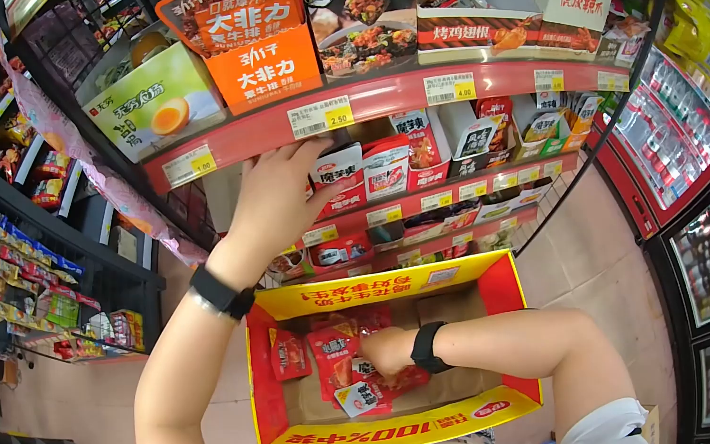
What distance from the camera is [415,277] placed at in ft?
1.17

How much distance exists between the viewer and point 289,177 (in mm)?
248

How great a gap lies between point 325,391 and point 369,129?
494 mm

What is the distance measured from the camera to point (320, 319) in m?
0.49

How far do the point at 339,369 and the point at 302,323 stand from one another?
0.345 feet

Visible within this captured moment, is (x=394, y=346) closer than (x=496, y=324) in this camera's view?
No

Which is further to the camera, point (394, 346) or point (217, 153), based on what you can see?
point (394, 346)

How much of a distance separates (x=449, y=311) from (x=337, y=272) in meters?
0.29

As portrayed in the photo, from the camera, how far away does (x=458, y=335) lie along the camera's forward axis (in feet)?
0.92

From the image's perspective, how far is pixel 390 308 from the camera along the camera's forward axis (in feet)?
1.67

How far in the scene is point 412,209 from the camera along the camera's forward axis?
49.9 cm

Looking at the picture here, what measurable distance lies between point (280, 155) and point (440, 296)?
1.270 ft

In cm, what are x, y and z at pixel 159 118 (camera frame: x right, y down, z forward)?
(-18.5, -10.4, 22.0)

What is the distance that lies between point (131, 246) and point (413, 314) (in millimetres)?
1325

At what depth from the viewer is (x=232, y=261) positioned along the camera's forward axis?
232 millimetres

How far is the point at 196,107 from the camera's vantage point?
0.752ft

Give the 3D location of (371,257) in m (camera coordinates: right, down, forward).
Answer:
(0.039, 0.085, 0.686)

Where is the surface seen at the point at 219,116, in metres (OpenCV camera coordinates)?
(-0.130, -0.105, 0.248)

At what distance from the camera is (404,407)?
0.42 metres

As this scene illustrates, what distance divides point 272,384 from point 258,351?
5.0cm
